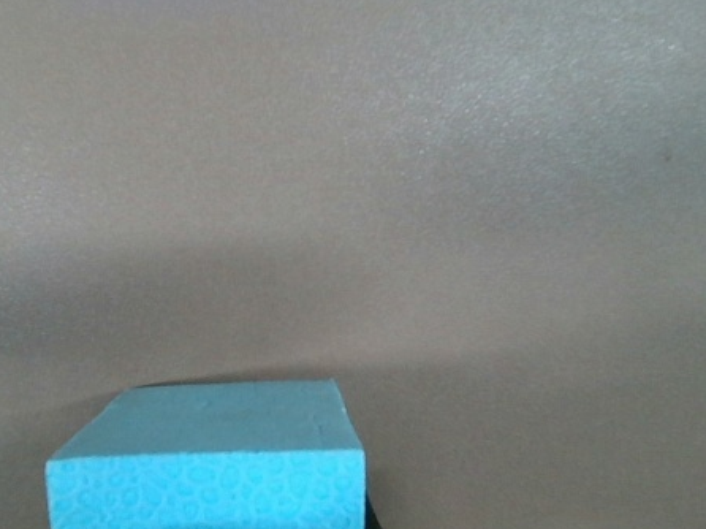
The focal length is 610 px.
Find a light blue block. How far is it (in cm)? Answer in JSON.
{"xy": [208, 502], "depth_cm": 11.1}
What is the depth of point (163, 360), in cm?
17.0
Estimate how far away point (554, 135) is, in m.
0.159
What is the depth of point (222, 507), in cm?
11.0
